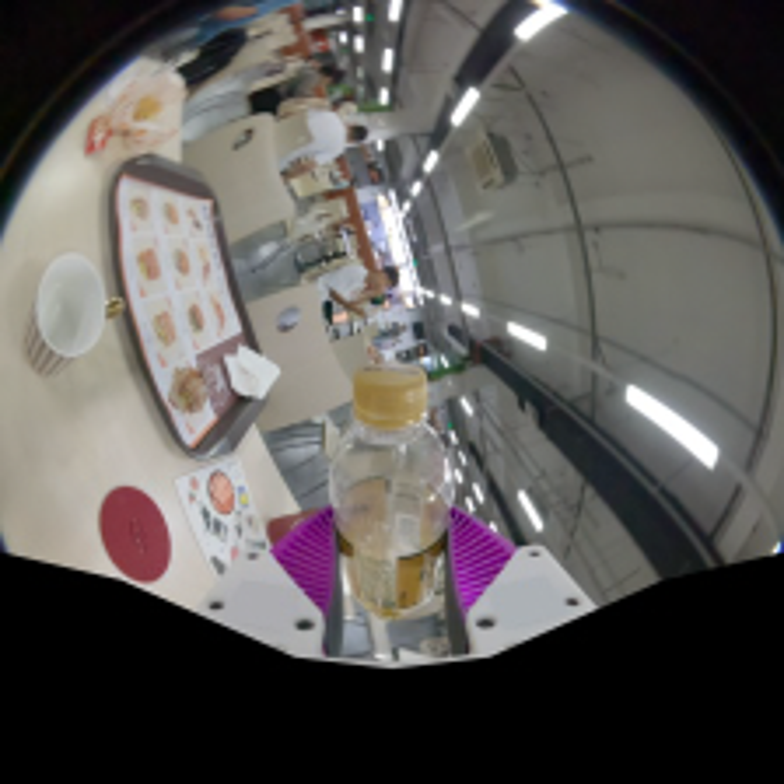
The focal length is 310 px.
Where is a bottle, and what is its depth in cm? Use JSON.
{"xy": [390, 477], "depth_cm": 9.8}
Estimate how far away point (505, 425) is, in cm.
659.3
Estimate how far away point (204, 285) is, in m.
0.383
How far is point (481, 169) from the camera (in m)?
3.552
